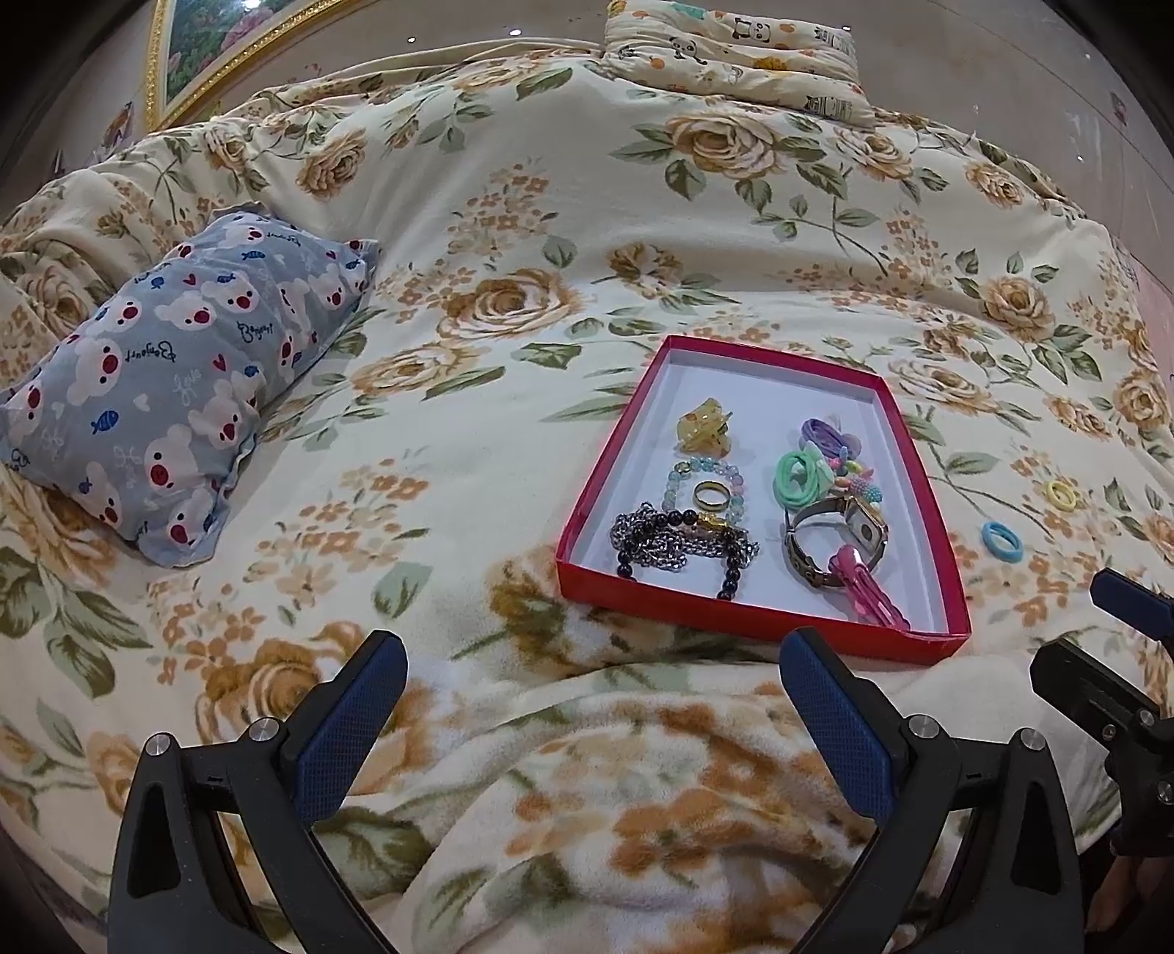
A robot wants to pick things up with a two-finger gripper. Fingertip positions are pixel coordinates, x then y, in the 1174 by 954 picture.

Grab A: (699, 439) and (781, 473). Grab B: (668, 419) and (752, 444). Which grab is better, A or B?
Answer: B

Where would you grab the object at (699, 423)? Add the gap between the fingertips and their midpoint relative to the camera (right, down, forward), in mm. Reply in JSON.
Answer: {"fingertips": [[674, 418], [745, 446]], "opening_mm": 66, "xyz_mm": [80, -50, 310]}

